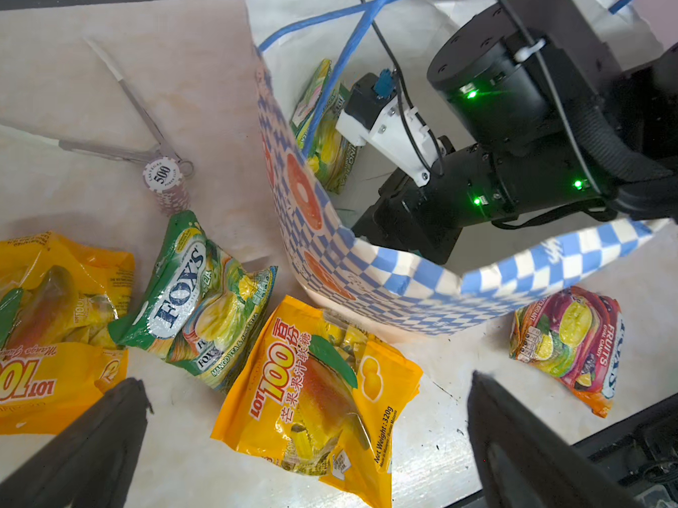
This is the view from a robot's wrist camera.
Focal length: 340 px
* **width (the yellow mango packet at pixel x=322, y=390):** 13.8 centimeters
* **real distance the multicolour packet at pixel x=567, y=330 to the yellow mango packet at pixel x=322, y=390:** 29.9 centimeters
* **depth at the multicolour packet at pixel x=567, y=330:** 38.5 centimeters
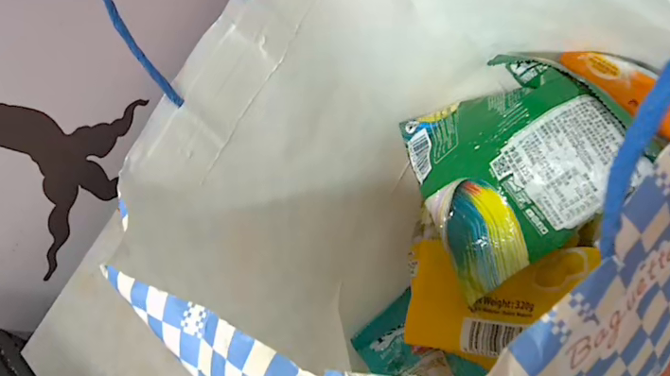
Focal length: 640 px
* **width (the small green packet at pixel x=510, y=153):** 12.4 centimeters
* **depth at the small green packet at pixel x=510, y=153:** 37.4 centimeters
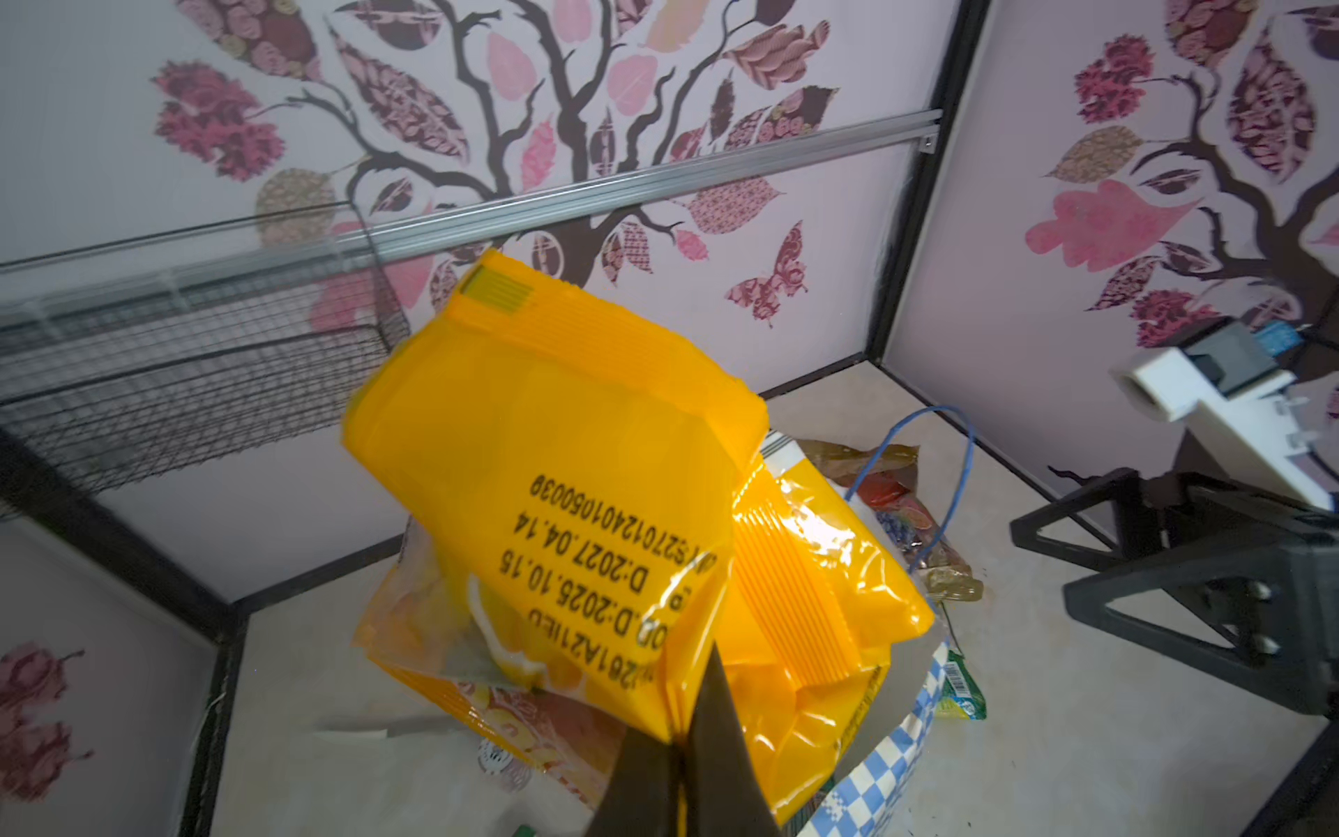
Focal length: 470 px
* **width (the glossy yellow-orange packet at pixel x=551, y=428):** 6.8 centimeters
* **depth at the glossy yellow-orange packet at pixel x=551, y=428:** 7.8 centimeters
